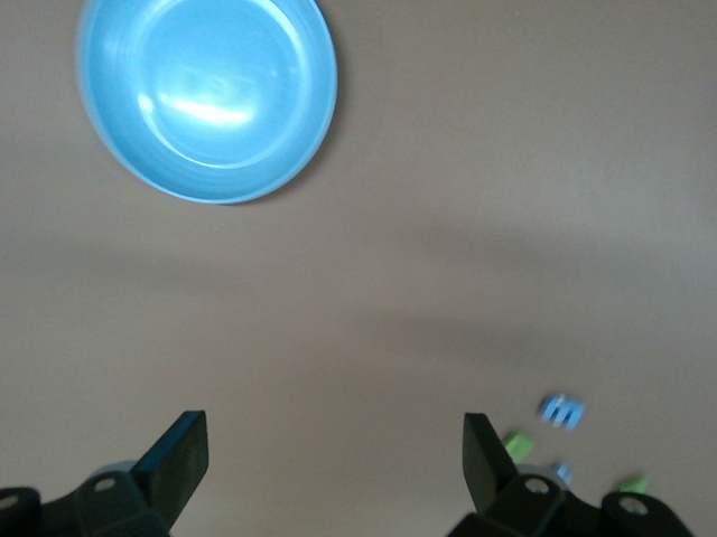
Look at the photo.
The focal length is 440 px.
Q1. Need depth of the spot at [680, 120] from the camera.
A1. roughly 38.0 cm

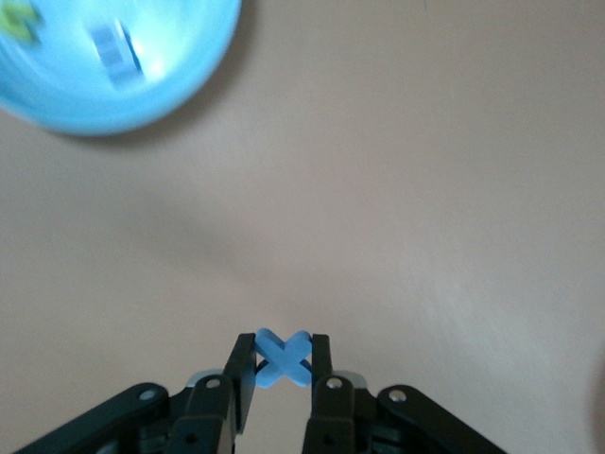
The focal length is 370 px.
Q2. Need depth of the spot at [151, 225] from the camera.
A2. roughly 26.0 cm

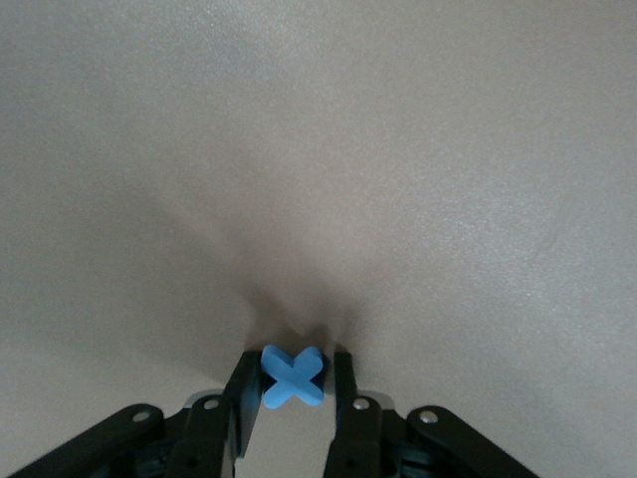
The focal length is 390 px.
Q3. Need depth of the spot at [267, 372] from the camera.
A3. roughly 15.4 cm

